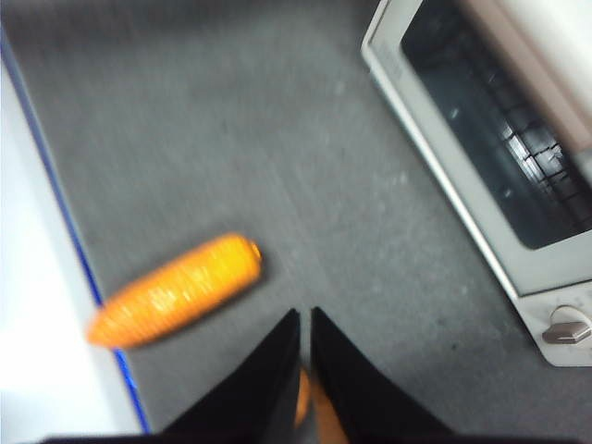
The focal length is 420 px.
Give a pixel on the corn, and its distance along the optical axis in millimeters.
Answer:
(177,288), 309 millimeters

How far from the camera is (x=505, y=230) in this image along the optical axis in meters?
0.358

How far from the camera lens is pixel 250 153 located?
1.327 feet

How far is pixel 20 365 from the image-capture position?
308mm

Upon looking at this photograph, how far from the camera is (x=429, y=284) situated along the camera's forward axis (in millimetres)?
397

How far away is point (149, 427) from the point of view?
1.023 ft

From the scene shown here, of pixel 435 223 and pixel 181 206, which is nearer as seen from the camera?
pixel 181 206

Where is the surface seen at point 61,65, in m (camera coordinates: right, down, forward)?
(-0.230, -0.148, 0.398)

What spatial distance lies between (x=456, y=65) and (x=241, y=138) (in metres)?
0.202

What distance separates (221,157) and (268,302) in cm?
14.5

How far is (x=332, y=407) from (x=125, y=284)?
300mm

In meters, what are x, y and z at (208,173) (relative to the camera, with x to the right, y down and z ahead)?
(-0.088, -0.044, 0.389)

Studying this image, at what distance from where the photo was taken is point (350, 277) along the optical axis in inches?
15.09

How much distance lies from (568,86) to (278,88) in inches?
10.55

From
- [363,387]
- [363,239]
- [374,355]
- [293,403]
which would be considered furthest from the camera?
[363,239]

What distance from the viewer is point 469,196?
1.256ft

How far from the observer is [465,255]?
1.361 ft

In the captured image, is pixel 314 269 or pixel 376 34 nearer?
pixel 314 269
